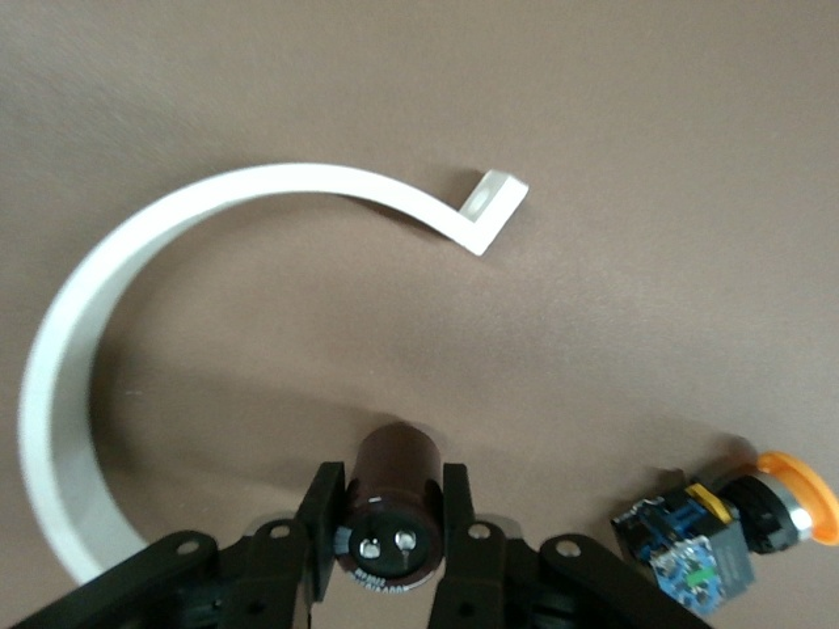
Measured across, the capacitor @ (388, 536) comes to 1 in.
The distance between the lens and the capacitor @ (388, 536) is 5 in.
